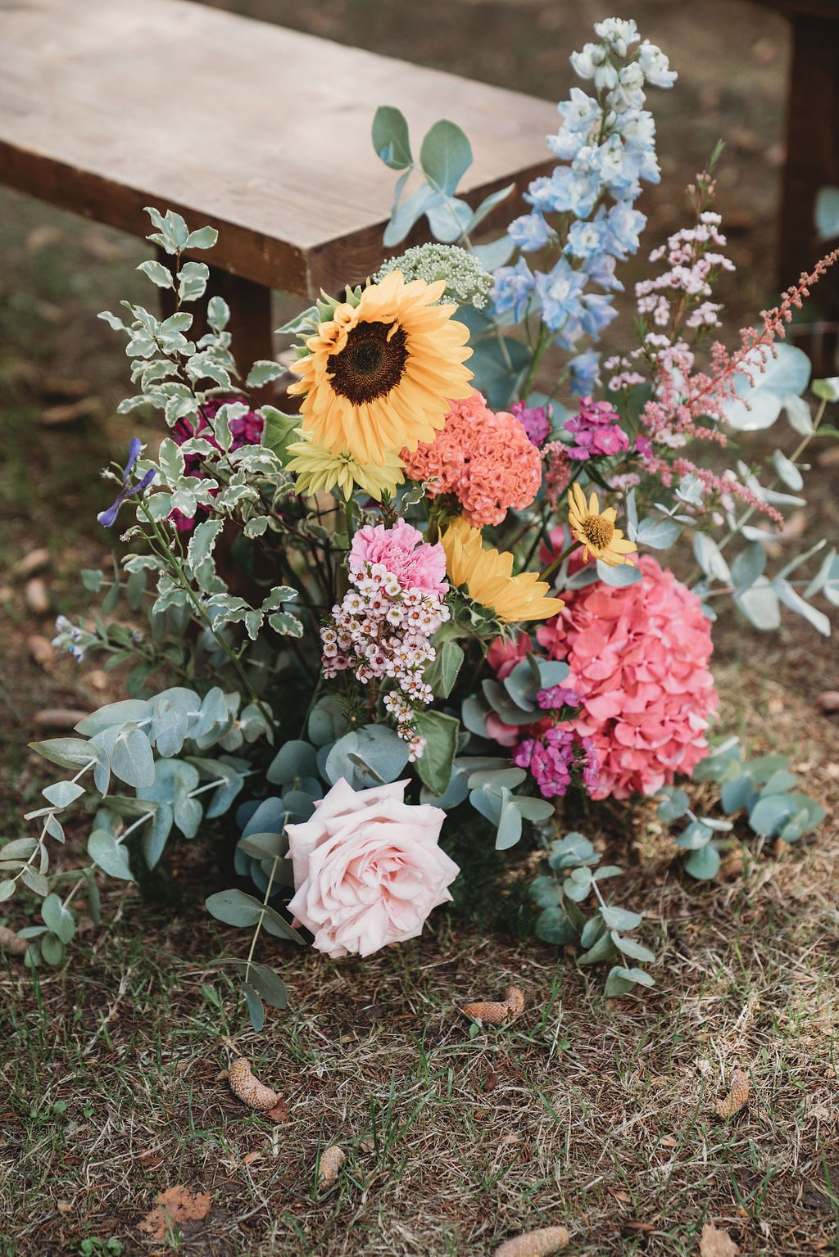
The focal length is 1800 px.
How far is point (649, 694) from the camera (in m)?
1.12
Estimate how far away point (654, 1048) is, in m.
1.07
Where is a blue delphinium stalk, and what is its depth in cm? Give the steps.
Location: (587, 199)
Edge pixels: (528, 385), (632, 23)
Size in the image = √((632 − 528)² + (385 − 23)²) = 377 px
Actual size ≈ 22.2 cm
Distance from the camera = focal length × actual size ÷ size in the image = 1800 × 22.2 ÷ 377 = 106.0 cm
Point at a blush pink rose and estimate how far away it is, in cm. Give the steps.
Location: (368, 869)
Edge pixels: (326, 953), (406, 782)
Size in the image = √((406 − 326)² + (953 − 782)²) = 189 px
Actual size ≈ 10.7 cm
Distance from the camera = focal length × actual size ÷ size in the image = 1800 × 10.7 ÷ 189 = 101.9 cm
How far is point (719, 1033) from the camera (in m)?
1.08
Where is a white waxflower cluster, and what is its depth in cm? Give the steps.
Location: (387, 644)
Edge pixels: (366, 566), (416, 757)
Size in the image = √((416 − 366)² + (757 − 566)²) = 197 px
Actual size ≈ 11.0 cm
Distance from the camera = focal length × actual size ÷ size in the image = 1800 × 11.0 ÷ 197 = 100.5 cm
